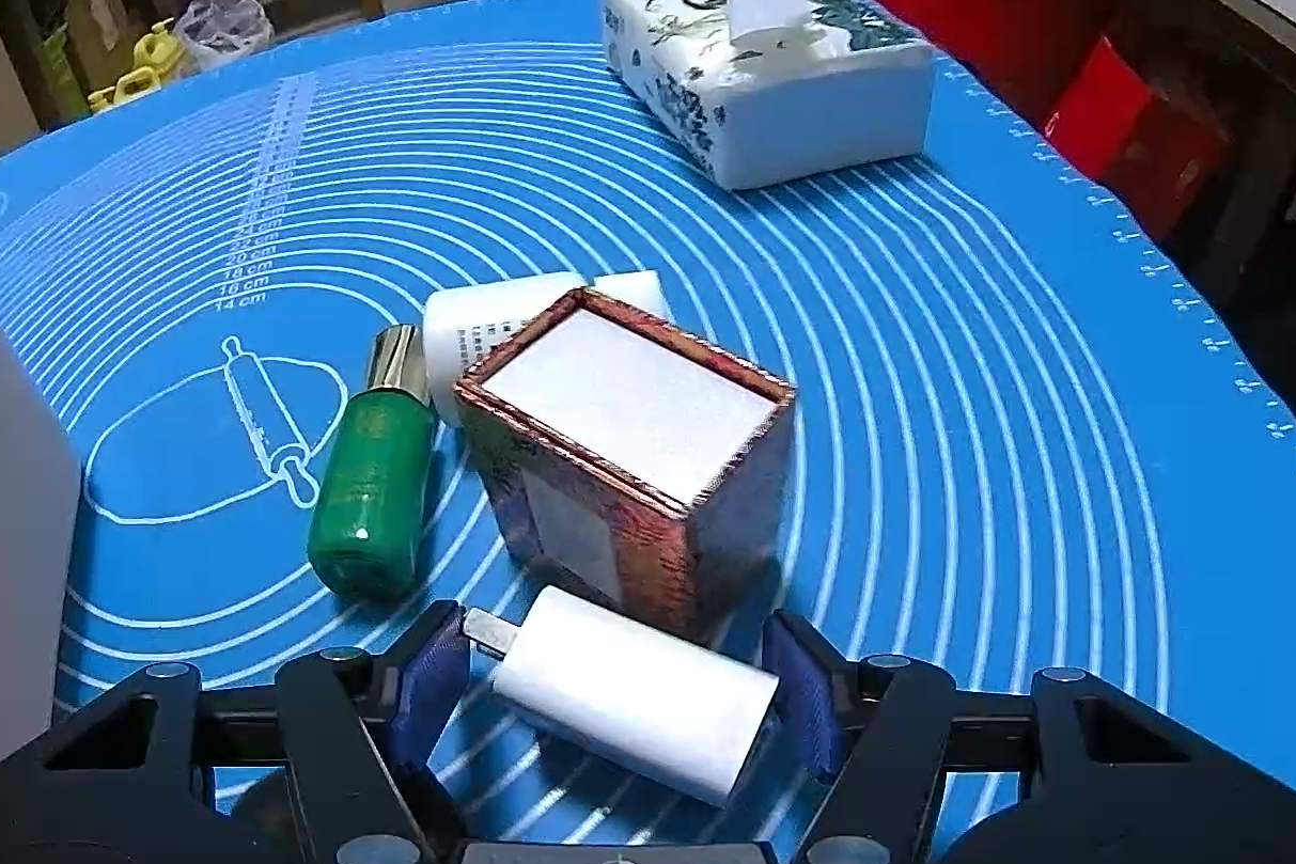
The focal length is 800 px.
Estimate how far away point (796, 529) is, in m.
0.193
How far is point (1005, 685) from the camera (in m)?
0.160
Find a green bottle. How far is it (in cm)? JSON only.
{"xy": [369, 483], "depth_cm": 18.6}
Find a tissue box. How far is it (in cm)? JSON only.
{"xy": [764, 88], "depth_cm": 25.1}
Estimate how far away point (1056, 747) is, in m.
0.071
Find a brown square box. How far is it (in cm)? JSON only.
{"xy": [636, 440], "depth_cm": 14.1}
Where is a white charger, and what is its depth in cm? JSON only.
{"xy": [636, 696], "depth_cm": 11.8}
